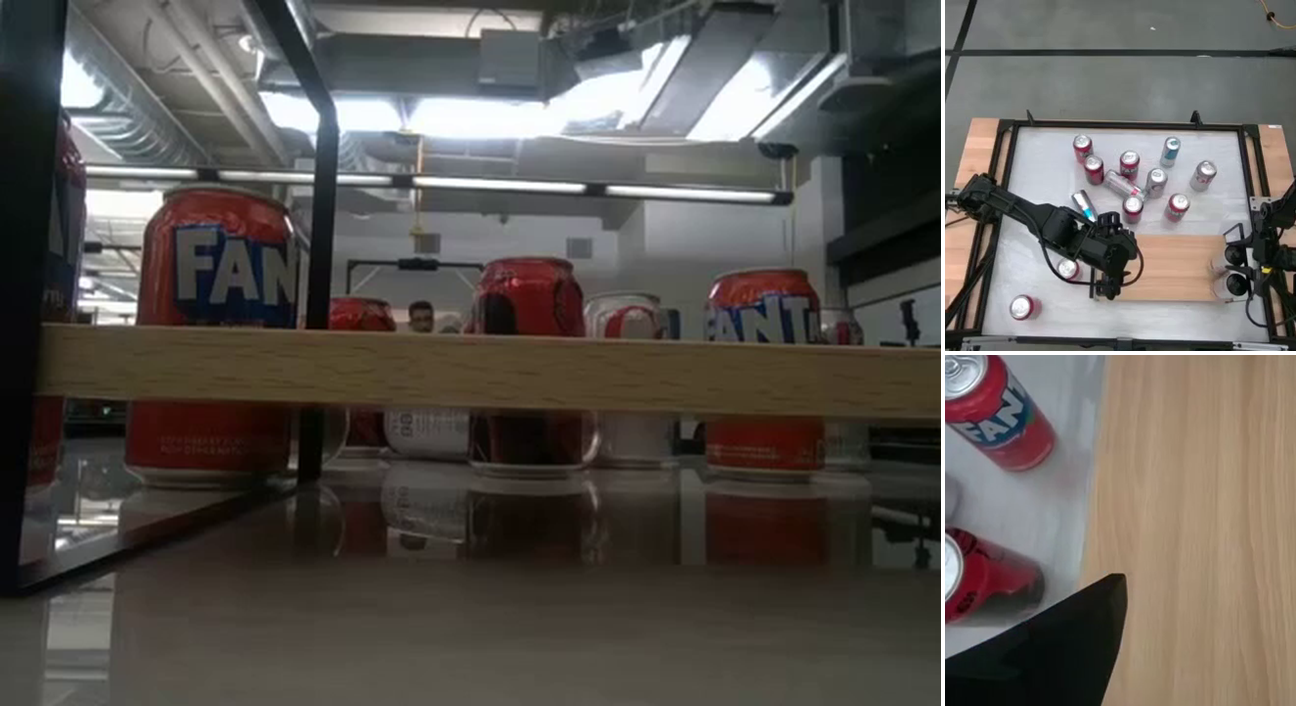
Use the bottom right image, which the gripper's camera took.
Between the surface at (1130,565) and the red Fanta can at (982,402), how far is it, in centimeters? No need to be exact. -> Around 16 centimeters.
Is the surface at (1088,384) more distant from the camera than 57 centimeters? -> No.
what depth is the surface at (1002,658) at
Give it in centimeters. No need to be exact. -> The surface at (1002,658) sits about 7 centimeters away.
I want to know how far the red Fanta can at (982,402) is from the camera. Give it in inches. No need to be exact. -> It's about 12 inches away.
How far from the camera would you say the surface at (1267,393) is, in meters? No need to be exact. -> 0.34 meters from the camera.
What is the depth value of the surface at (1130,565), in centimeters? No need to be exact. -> Looks like 33 centimeters.
